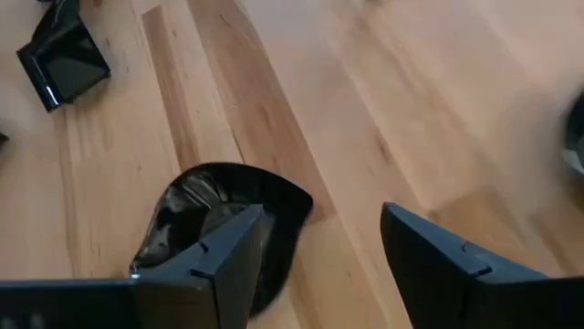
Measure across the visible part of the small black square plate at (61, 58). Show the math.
Real size ~ 6.0 cm
Edges: (32, 81), (96, 47)
Apparent size = sqrt((96 - 32)**2 + (81 - 47)**2) = 72 px
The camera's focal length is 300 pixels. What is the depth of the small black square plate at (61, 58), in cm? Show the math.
Distance from the camera = focal length * real size / apparent size = 300 * 6.0 / 72 = 25.0 cm
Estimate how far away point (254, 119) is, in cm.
20.4
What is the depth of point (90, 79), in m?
0.238
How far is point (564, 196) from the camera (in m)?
0.150
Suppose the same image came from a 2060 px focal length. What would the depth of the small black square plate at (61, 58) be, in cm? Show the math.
Distance from the camera = focal length * real size / apparent size = 2060 * 6.0 / 72 = 171.7 cm
